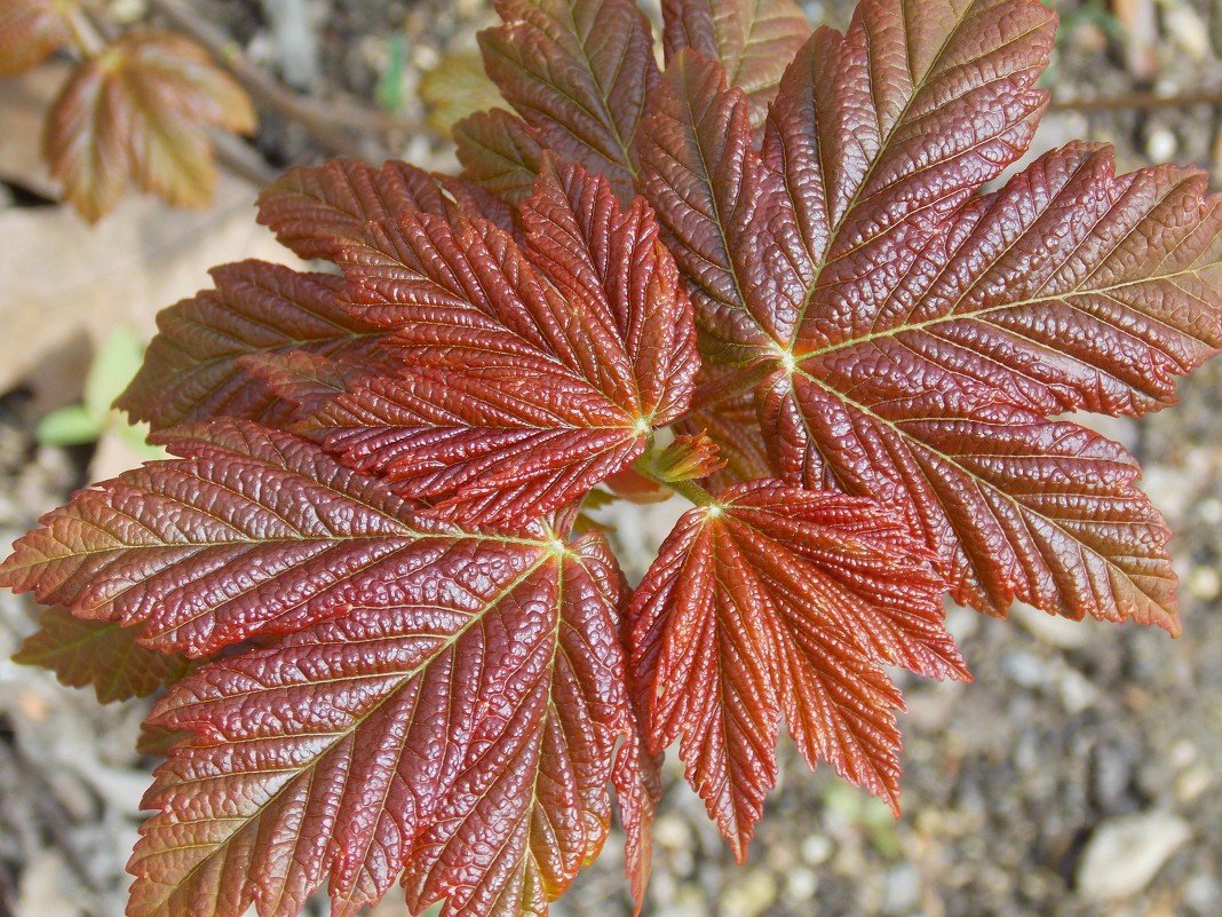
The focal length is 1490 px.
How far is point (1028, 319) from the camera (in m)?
0.17
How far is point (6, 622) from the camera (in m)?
0.28
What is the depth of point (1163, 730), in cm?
30.9
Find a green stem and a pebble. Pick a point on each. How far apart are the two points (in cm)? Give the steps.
Green stem: pixel (674, 485), depth ≈ 17.7 cm
Pebble: pixel (1128, 853), depth ≈ 30.0 cm
Gap across the image ≈ 12.3 cm
Depth gap = 30.0 − 17.7 = 12.3 cm
Straight-line distance = √(gap across the image² + depth gap²) = √(12.3² + 12.3²) = 17.4 cm
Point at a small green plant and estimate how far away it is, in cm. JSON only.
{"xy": [102, 401], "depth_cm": 29.5}
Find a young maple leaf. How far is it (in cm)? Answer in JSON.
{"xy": [514, 354], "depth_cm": 17.2}
